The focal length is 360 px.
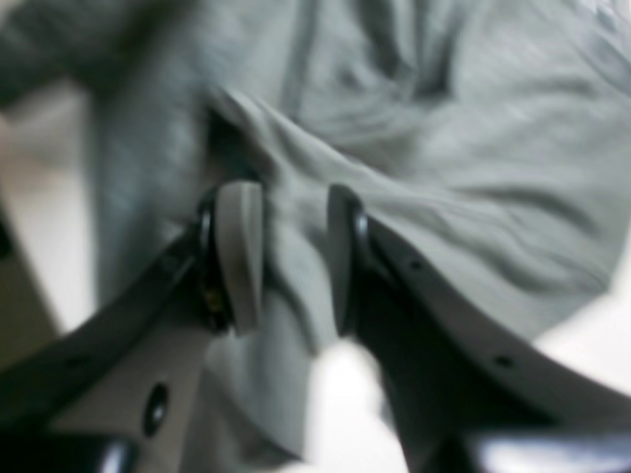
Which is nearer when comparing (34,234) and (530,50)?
(34,234)

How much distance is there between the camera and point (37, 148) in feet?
0.594

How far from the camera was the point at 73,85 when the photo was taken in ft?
0.616

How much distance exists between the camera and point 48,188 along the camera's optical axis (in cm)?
18.0

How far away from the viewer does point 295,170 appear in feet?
0.670

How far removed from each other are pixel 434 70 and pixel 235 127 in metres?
0.129

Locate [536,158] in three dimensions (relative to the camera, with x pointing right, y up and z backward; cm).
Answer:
(13.8, 4.9, -23.4)

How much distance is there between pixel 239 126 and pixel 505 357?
179 millimetres

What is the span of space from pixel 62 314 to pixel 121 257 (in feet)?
0.131

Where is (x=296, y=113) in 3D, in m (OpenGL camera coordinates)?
(-0.011, 0.072, -0.209)

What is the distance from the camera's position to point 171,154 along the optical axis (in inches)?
7.60

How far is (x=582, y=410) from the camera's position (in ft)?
0.154

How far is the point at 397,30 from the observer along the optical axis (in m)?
0.224

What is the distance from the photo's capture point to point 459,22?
236 millimetres

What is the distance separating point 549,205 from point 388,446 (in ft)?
0.564

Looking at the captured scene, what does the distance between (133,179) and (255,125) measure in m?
0.072

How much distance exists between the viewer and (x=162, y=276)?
0.076m

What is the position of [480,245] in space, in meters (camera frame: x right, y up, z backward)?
(0.096, -0.005, -0.218)

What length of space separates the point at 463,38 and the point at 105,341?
26.2cm
